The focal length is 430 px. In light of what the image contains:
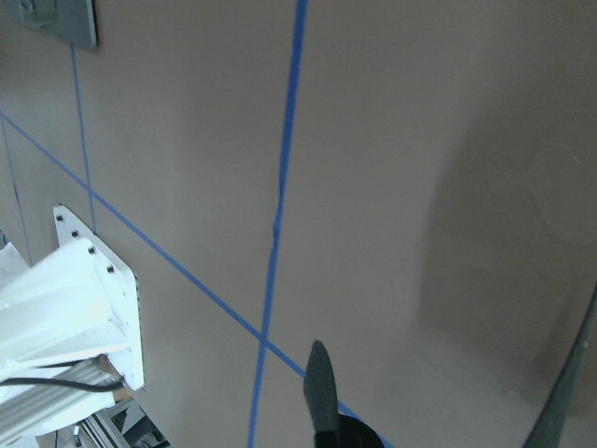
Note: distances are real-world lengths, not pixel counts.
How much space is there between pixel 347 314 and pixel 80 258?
543 millimetres

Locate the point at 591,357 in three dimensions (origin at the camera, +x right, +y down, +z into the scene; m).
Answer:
(0.165, 0.076, 0.241)

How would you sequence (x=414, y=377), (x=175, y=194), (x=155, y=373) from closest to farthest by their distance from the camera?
(x=414, y=377) < (x=175, y=194) < (x=155, y=373)

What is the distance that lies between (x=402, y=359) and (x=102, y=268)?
535 millimetres

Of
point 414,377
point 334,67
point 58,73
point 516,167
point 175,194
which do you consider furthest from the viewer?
point 58,73

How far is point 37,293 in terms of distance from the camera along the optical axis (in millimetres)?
692

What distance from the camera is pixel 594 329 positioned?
23.5 cm

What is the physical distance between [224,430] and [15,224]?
83.0cm

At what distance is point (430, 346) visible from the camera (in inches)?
12.38

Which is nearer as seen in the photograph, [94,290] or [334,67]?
[334,67]

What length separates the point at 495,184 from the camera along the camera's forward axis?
0.248m

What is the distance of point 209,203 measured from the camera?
453 millimetres

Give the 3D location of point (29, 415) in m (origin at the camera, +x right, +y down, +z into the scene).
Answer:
(-0.478, 0.343, 0.760)

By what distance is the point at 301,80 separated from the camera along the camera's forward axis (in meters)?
0.320

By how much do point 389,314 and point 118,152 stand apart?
0.413m

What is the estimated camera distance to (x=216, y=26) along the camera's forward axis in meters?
0.363

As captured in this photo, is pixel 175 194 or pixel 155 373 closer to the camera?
pixel 175 194

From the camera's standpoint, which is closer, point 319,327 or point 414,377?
point 414,377

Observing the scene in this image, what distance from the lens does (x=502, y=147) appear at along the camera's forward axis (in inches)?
9.42

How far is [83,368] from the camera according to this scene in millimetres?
821

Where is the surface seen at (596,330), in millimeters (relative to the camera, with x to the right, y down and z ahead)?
(163, 59, 235)

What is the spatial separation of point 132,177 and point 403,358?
402 mm

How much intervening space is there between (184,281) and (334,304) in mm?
248
